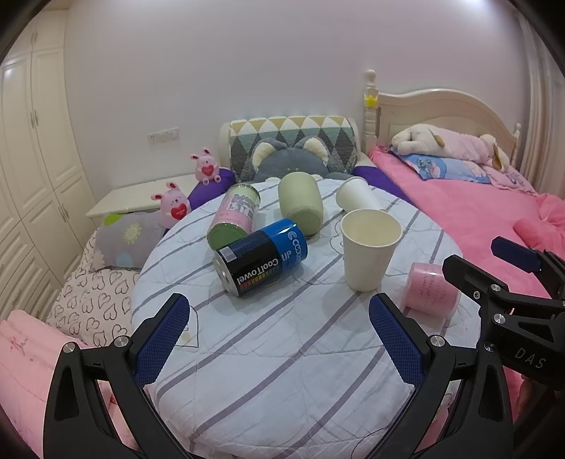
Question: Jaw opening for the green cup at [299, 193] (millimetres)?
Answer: 69

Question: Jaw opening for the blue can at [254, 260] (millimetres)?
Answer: 62

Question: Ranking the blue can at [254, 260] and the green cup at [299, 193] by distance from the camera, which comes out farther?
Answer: green cup

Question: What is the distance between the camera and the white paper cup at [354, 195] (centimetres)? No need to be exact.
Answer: 36

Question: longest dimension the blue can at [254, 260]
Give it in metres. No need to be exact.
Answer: 0.12

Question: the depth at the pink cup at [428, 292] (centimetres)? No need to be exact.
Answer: 19

